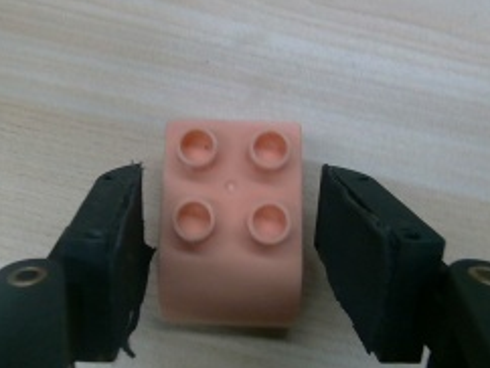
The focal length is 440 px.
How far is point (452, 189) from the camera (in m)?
0.117
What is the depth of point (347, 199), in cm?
8.2
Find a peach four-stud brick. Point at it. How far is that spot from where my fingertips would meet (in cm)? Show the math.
Where the fingertips would meet: at (228, 195), depth ≈ 11.2 cm
Peach four-stud brick: at (231, 191), depth ≈ 8.9 cm
Ahead = object depth - fingertip depth = 8.9 - 11.2 = -2.3 cm
Right of the fingertips ≈ -0.1 cm
Down from the fingertips ≈ -0.2 cm
Total distance = √(ahead² + right² + down²) = √((-2.3)² + (-0.1)² + (-0.2)²) = 2.3 cm
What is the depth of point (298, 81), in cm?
12.6
